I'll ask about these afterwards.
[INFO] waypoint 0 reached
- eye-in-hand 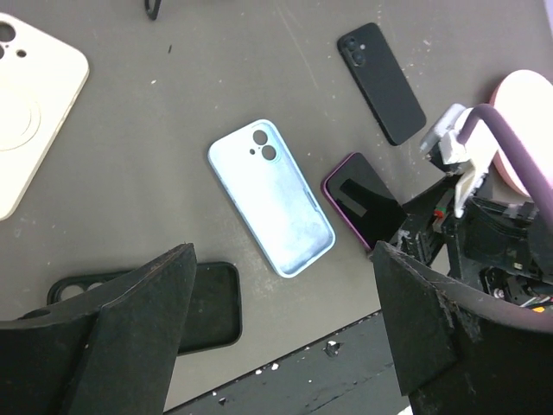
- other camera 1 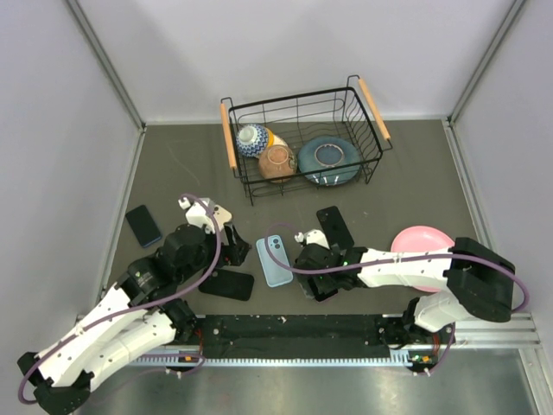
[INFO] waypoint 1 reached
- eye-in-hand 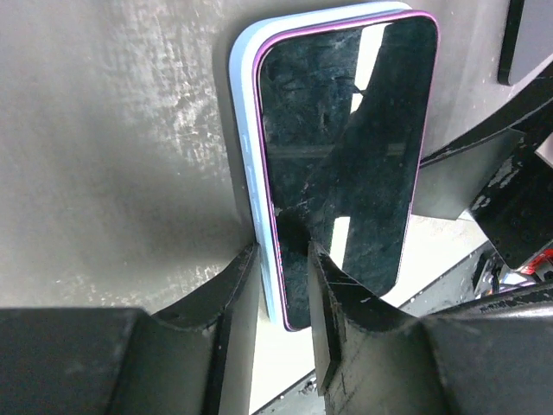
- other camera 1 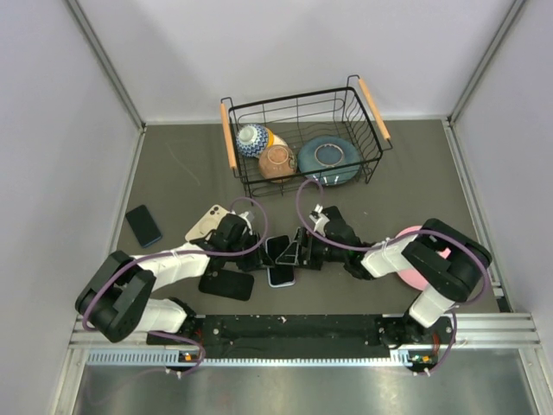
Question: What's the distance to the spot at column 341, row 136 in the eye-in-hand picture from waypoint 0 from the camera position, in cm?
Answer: approx. 38.7 cm

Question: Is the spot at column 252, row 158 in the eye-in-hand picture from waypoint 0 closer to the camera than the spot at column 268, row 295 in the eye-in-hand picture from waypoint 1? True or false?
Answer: false

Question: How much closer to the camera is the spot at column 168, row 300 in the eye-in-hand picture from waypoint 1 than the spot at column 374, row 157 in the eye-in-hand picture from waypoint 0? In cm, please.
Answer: 27.0 cm

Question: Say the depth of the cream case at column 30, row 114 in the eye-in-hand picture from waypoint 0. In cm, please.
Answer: approx. 25.7 cm

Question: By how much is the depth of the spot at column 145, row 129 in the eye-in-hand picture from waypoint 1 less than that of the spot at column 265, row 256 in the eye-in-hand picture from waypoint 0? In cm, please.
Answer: 23.7 cm

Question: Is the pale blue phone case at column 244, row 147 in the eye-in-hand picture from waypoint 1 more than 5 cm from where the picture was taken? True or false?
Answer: true

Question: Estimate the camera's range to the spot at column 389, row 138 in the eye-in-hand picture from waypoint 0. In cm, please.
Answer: approx. 41.2 cm

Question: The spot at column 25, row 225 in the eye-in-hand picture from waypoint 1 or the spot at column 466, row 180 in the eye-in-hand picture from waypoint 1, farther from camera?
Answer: the spot at column 466, row 180 in the eye-in-hand picture from waypoint 1

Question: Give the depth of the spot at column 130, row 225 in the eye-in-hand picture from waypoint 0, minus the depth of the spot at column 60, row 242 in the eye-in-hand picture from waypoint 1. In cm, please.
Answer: 18.9 cm

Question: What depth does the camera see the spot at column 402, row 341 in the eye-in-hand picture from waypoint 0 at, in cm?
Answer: approx. 11.1 cm

